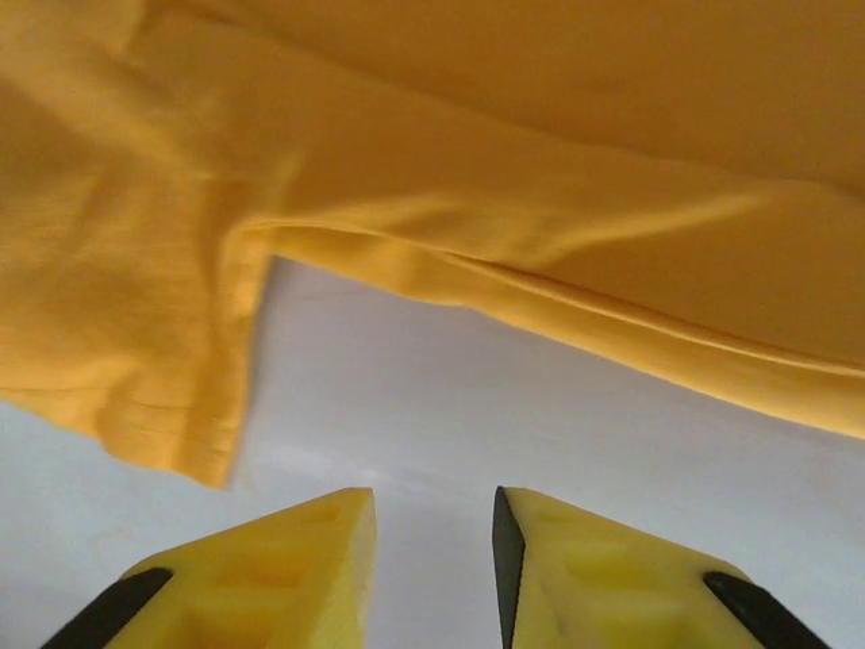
Input: How far above or below the gripper's pointing line is the fabric at <629, 179> in the wrist camera image?
Output: up: 4.9 cm
Input: Which way to the fabric at <629, 179> from the tool tip, left or right?
Output: right
Input: What's the along-axis gap between the gripper tips and the fabric at <629, 179>?
Output: around 4.7 cm
